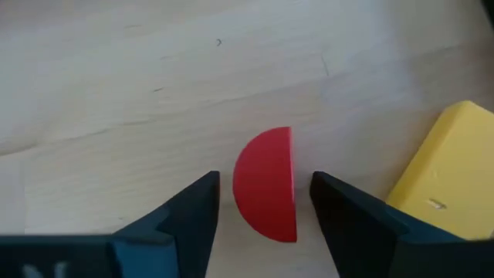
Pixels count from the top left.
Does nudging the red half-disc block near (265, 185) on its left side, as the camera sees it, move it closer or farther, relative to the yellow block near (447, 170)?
Closer.
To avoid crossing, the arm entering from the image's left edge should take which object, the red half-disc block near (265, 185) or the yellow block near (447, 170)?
The red half-disc block.
